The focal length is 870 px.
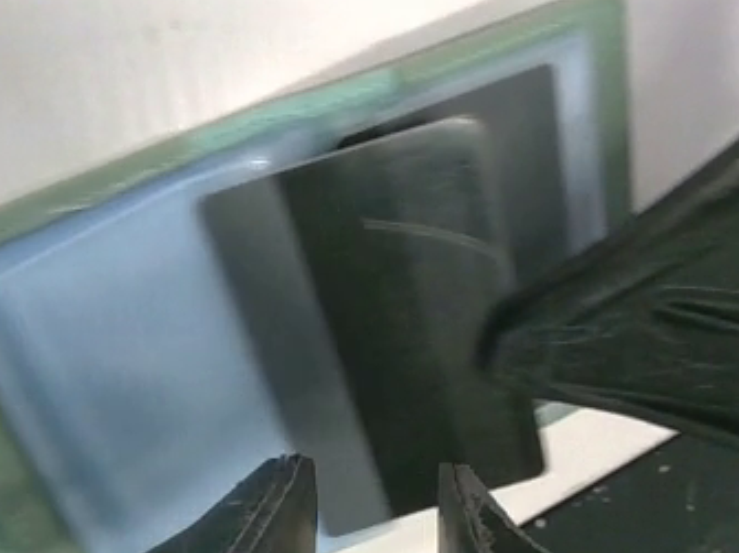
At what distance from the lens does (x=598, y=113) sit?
21.6cm

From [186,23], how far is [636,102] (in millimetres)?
121

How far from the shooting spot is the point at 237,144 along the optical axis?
16.4 cm

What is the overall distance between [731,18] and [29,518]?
0.694 ft

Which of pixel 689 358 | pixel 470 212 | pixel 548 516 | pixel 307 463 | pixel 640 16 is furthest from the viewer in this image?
pixel 548 516

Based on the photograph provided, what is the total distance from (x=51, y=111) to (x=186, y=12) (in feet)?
0.094

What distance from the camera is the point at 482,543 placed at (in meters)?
0.098

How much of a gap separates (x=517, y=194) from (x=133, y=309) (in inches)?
3.65

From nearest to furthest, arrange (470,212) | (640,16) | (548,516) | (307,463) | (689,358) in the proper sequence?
(307,463) < (689,358) < (470,212) < (640,16) < (548,516)

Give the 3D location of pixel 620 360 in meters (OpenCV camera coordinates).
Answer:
(0.049, 0.016, 0.165)

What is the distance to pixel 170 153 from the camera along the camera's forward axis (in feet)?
0.520

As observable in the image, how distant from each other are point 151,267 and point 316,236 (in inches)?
1.29

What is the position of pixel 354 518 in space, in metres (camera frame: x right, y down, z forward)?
(-0.003, 0.054, 0.188)

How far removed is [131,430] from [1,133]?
2.23 inches

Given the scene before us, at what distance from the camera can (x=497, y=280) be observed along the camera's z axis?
0.185 meters

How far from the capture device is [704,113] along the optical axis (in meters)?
0.240

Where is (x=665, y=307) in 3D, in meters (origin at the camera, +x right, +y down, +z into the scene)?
(0.055, 0.006, 0.160)

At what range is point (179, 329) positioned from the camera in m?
0.162

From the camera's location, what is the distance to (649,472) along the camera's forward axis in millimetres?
277

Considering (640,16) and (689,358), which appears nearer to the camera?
(689,358)

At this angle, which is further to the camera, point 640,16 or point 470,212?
point 640,16

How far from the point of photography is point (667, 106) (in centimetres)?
23.2

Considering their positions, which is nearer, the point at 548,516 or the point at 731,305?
the point at 731,305
